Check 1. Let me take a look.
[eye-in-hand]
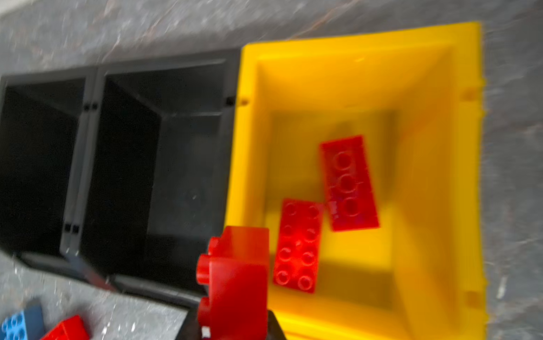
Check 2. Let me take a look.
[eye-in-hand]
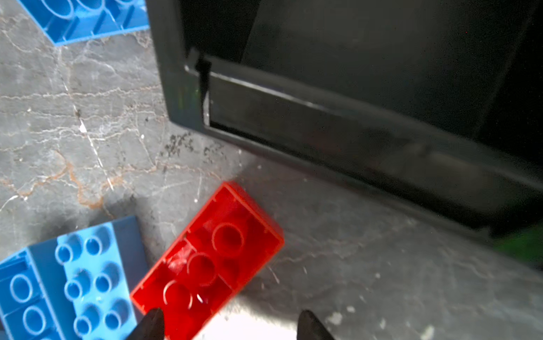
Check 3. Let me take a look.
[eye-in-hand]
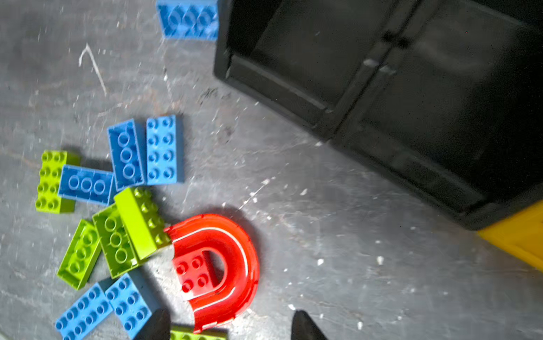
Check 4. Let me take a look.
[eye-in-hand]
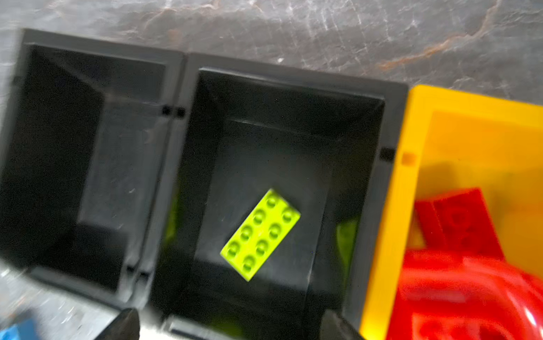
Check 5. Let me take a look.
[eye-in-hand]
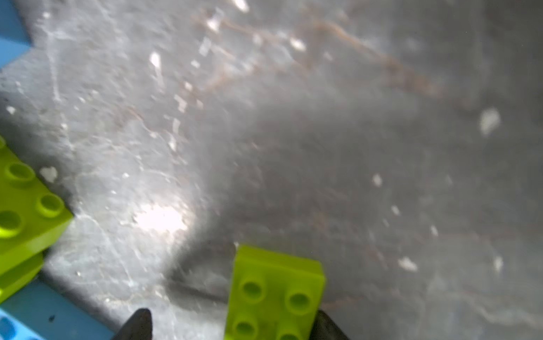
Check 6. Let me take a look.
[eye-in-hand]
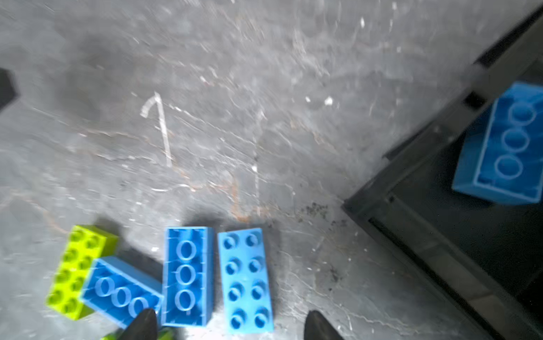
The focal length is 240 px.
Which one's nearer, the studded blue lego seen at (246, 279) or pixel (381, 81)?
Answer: the studded blue lego seen at (246, 279)
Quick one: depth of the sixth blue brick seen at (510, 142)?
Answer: about 16.9 cm
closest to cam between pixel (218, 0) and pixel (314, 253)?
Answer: pixel (314, 253)
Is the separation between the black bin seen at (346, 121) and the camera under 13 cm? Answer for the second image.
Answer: yes
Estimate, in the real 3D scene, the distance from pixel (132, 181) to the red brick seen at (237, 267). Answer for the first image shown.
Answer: about 17.5 cm
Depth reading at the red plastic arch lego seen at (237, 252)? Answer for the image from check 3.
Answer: about 21.4 cm
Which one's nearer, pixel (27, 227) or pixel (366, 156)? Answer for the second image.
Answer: pixel (366, 156)
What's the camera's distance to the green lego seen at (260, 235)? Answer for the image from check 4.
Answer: about 18.5 cm
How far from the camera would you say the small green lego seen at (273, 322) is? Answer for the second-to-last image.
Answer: about 8.2 cm
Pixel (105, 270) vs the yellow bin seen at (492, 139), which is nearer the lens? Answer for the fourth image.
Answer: the yellow bin seen at (492, 139)
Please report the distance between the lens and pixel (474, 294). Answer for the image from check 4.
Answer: about 13.9 cm
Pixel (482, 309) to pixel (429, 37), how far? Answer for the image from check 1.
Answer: about 12.1 cm
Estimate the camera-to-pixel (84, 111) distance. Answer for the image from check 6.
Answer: about 21.4 cm
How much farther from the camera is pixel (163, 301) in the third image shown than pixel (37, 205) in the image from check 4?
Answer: 6.6 cm
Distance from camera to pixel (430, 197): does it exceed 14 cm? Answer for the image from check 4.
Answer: yes
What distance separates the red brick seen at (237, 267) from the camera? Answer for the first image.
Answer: about 6.8 cm
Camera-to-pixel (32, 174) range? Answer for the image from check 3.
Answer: about 24.3 cm
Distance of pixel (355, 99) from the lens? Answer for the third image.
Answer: about 18.1 cm
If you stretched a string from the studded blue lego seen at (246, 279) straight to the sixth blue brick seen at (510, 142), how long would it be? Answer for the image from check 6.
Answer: about 18.0 cm
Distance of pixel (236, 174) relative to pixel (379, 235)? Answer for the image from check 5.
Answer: about 5.4 cm
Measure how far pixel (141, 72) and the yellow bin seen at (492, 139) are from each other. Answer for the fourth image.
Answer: about 21.0 cm
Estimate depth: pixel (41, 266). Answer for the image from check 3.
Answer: about 22.8 cm
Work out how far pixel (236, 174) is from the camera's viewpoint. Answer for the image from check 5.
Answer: about 8.5 cm
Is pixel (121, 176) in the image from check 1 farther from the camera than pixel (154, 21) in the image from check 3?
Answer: no
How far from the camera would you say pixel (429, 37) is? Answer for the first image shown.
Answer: about 13.8 cm
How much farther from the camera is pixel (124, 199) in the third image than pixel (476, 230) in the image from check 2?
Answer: 12.7 cm
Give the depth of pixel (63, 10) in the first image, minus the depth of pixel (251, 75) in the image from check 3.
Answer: 9.2 cm
